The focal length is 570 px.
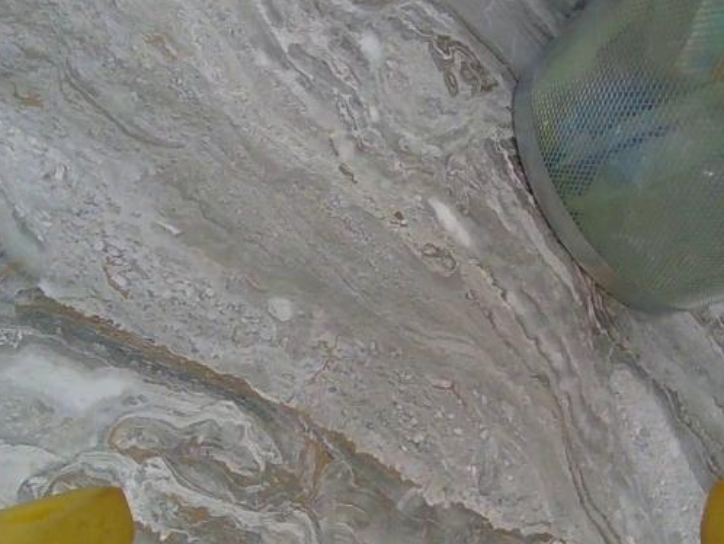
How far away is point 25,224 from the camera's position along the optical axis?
0.204 metres

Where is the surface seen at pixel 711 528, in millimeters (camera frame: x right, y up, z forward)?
(57, -42, 86)

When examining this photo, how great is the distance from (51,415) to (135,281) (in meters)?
0.054

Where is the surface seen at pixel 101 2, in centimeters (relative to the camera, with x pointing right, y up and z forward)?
(-10.9, 11.3, 25.2)

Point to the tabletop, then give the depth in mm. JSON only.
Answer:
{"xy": [298, 317], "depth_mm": 241}

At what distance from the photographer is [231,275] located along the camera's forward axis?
0.769ft

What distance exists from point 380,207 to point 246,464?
139 mm

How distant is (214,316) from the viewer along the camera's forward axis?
8.82 inches

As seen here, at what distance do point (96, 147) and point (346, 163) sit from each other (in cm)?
11.1

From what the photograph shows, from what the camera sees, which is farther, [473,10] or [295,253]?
[473,10]

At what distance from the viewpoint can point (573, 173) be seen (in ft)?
1.069

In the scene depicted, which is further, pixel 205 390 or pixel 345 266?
pixel 345 266

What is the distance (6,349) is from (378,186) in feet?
0.570

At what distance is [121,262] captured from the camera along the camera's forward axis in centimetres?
21.5

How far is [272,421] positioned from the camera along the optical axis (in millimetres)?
220

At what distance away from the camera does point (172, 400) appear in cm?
20.5

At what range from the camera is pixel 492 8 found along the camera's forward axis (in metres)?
0.410
